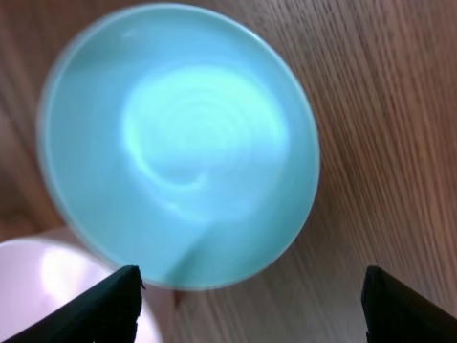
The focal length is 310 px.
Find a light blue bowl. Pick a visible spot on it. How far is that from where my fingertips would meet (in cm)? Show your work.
Where the fingertips would meet: pixel (250, 281), depth ≈ 9.5 cm
Light blue bowl: pixel (180, 143), depth ≈ 17.6 cm
Forward = object depth - fingertip depth = 17.6 - 9.5 = 8.1 cm
Right of the fingertips ≈ -4.1 cm
Down from the fingertips ≈ -4.9 cm
Distance = sqrt(forward^2 + right^2 + down^2) = sqrt(8.1^2 + (-4.1)^2 + (-4.9)^2) = 10.3 cm
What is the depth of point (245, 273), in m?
0.162
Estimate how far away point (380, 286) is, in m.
0.083
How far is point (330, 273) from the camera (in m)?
0.186
